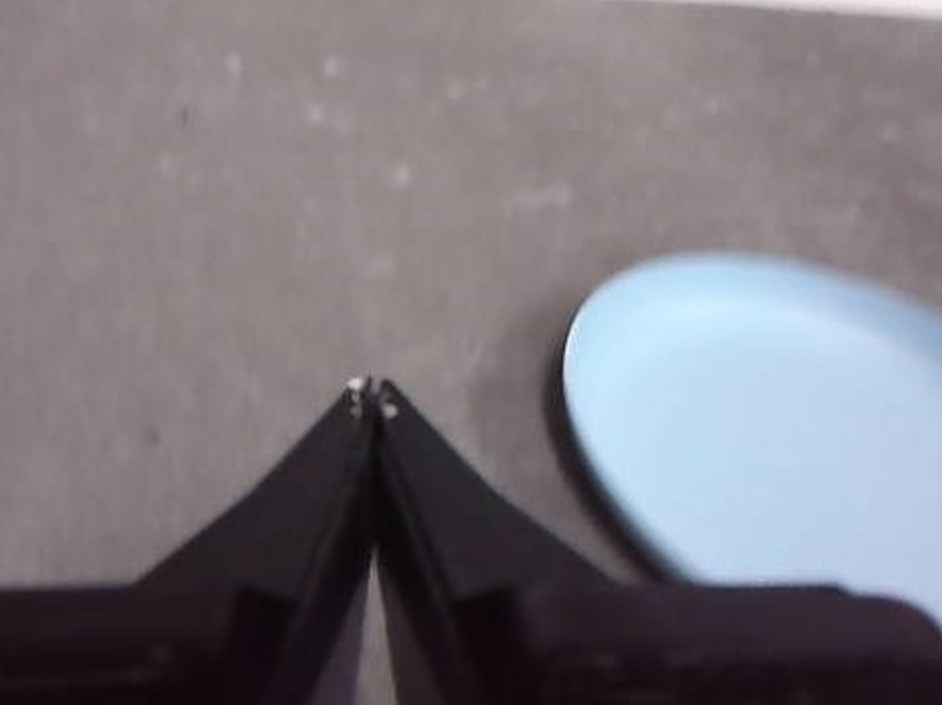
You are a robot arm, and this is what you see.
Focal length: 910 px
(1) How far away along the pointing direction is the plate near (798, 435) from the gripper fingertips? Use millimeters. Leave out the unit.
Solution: 180
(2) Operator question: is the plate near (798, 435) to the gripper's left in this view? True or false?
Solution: False.
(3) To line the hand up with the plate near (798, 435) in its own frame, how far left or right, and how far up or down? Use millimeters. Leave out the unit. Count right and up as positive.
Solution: 160, -122
